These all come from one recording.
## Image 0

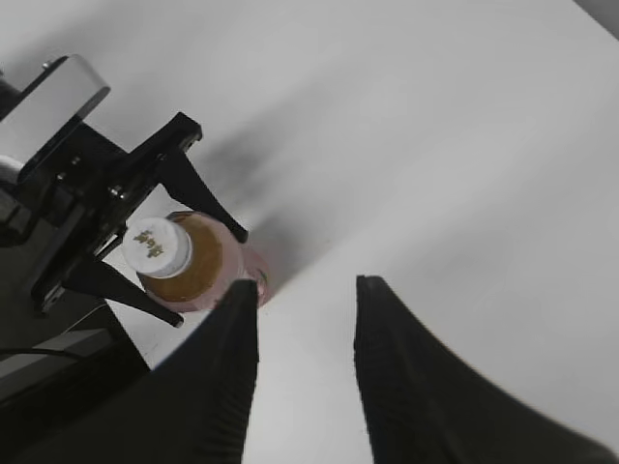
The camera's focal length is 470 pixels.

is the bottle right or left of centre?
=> left
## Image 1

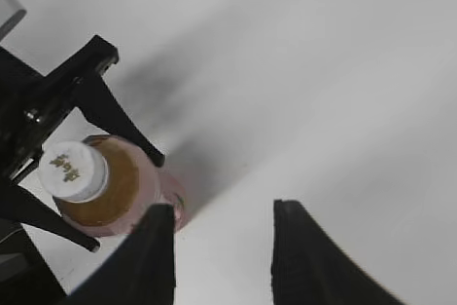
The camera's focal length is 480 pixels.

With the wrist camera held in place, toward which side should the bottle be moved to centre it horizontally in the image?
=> right
